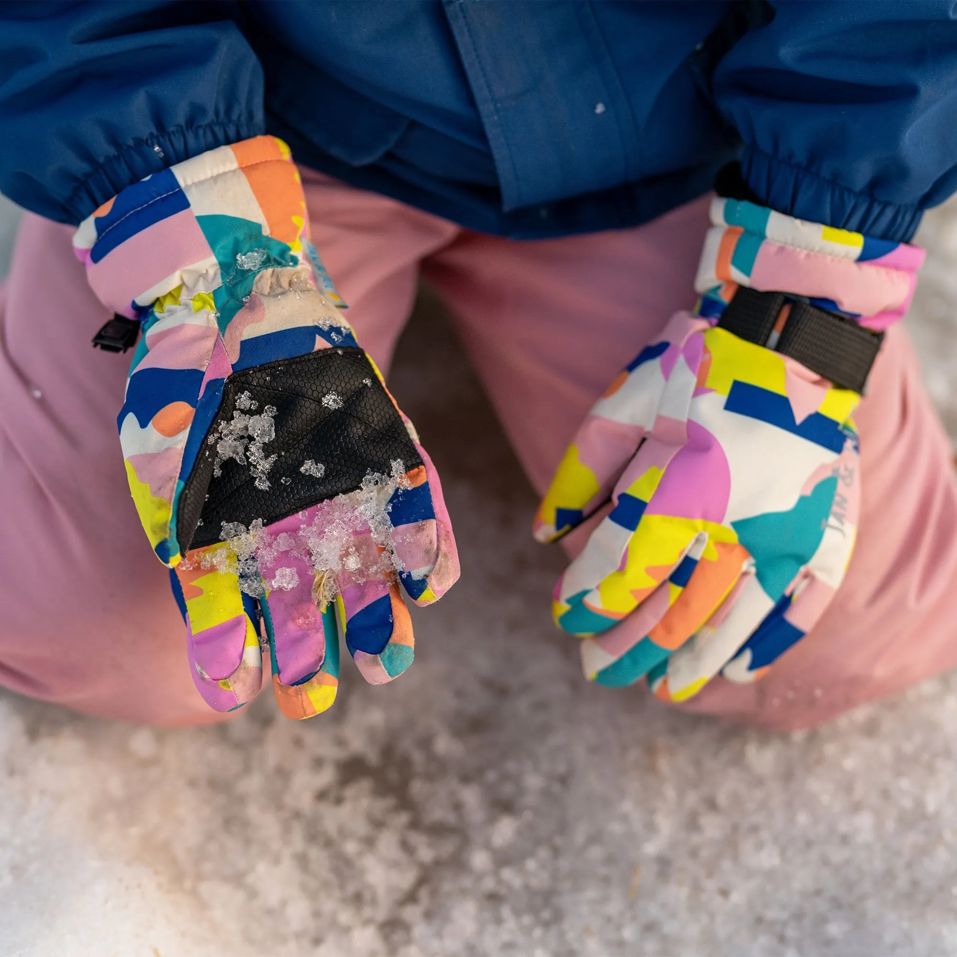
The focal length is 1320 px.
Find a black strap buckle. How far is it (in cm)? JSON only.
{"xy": [804, 336], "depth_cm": 51.1}
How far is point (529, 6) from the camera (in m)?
0.511
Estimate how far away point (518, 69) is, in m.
0.517
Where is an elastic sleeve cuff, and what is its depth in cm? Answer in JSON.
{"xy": [155, 159], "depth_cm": 49.0}
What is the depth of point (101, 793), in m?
0.541
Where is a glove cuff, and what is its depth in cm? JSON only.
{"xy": [199, 228], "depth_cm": 48.1}
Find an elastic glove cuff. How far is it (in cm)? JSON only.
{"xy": [804, 264], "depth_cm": 50.7}
